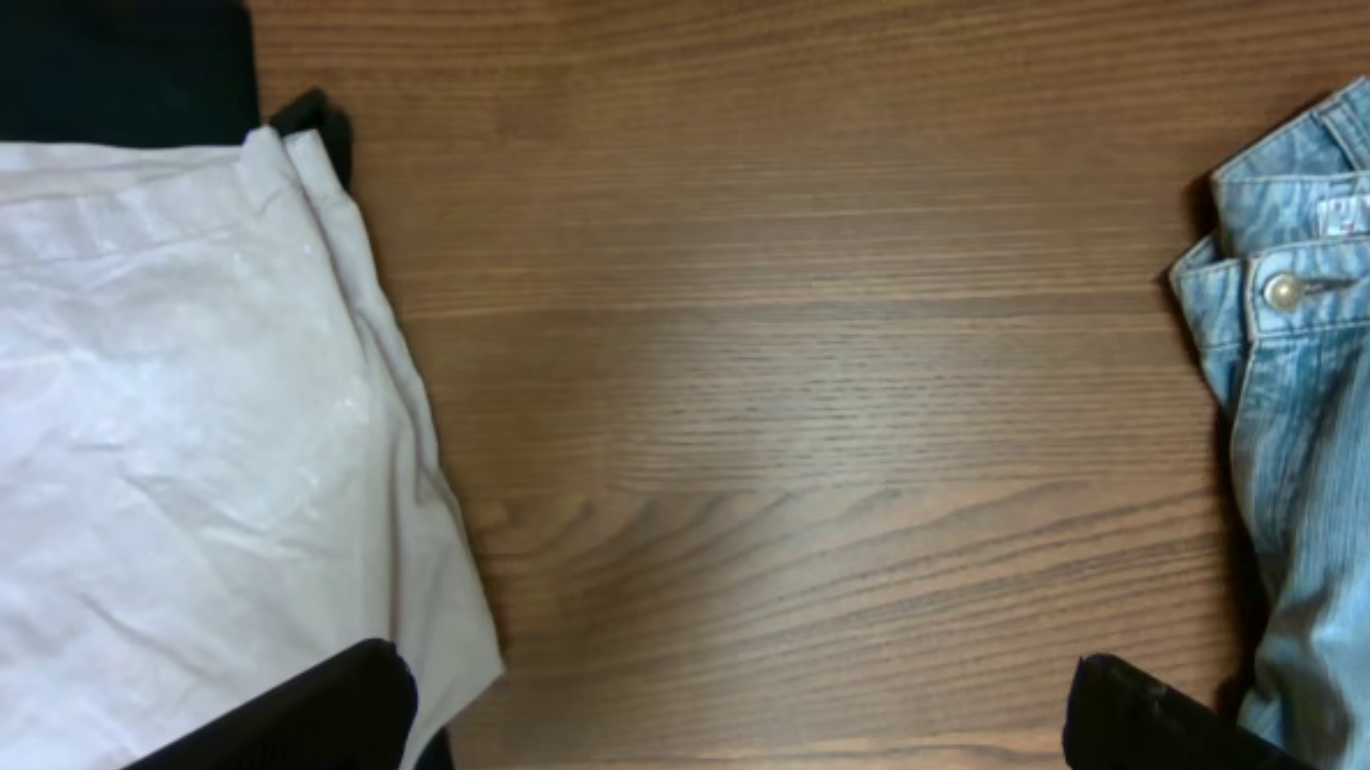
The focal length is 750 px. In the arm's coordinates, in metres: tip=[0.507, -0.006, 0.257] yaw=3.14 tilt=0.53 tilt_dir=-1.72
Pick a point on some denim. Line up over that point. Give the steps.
Denim: pixel (1341, 365)
Where the gripper would land: (691, 524)
Error right in the picture ≈ 0.297 m
Error up in the picture ≈ 0.075 m
Picture right, in the arm's axes = (cos(yaw), sin(yaw)) = (cos(3.14), sin(3.14)) = (-1.000, 0.002)
Picture up, in the arm's axes = (-sin(yaw), cos(yaw)) = (-0.002, -1.000)
Move = error right × picture right + error up × picture up = 0.297 × (-1.000, 0.002) + 0.075 × (-0.002, -1.000) = (-0.297, -0.074) m
Goal = tip + move = (0.507, -0.006) + (-0.297, -0.074) = (0.210, -0.080) m
Distance to move = √((-0.297)² + (-0.074)²) = 0.306 m
Lined up to begin with (within 0.02 m)? 0.306 ≥ 0.02, so no
